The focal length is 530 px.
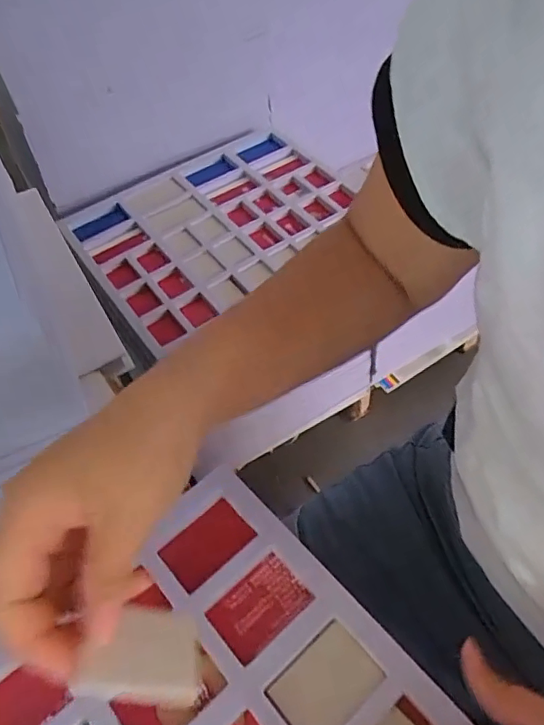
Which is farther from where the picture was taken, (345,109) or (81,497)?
(345,109)

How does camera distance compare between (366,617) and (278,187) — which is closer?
(366,617)

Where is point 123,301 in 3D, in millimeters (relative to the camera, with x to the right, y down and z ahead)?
(-211, -86, 751)

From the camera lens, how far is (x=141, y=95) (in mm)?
887

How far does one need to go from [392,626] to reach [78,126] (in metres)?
1.008

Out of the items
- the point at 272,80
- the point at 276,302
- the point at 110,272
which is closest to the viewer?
the point at 276,302

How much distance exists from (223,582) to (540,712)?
173 mm

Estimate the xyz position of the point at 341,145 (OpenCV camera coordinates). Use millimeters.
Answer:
(170, -530, 1290)

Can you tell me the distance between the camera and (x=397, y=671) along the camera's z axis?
11.02 inches

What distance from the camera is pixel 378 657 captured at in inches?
11.24

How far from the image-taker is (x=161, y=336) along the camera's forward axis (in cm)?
70.0

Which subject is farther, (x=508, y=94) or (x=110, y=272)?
(x=110, y=272)

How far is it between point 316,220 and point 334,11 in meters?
0.532

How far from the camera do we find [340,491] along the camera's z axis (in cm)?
48.6

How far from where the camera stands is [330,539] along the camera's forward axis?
459 millimetres

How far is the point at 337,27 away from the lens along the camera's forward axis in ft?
3.543

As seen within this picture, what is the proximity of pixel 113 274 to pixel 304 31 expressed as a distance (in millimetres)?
615

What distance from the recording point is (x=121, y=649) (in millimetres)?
228

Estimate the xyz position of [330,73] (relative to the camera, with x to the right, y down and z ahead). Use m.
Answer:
(0.125, -0.617, 1.129)

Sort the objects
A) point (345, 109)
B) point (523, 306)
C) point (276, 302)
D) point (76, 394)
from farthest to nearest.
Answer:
1. point (345, 109)
2. point (76, 394)
3. point (276, 302)
4. point (523, 306)

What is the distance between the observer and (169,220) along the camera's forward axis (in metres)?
0.835

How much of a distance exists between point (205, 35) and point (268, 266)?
34.4 cm

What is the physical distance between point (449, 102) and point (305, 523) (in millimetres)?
368
